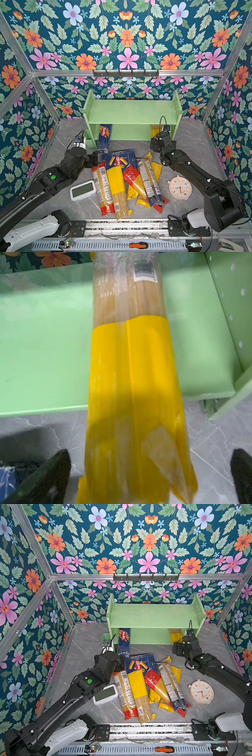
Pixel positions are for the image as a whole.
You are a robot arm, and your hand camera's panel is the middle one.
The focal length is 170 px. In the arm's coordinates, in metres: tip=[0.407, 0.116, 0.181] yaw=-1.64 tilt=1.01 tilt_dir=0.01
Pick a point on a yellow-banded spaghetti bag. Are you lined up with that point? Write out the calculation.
Yellow-banded spaghetti bag: pixel (131, 370)
Where the gripper would land if lowered straight down: (146, 457)
Error right in the image ≈ -0.011 m
Error up in the image ≈ 0.051 m
Image right, in the arm's axes = (cos(yaw), sin(yaw)) = (cos(-1.64), sin(-1.64)) = (-0.069, -0.998)
Image up, in the arm's axes = (-sin(yaw), cos(yaw)) = (0.998, -0.069)
Move = error right * image right + error up * image up = -0.011 * (-0.069, -0.998) + 0.051 * (0.998, -0.069) = (0.052, 0.007) m
Goal = tip + move = (0.407, 0.116) + (0.052, 0.007) = (0.459, 0.123) m
Distance to move = sqrt(0.052^2 + 0.007^2) = 0.052 m
Lined up (within 0.02 m)? 0.052 >= 0.02, so no
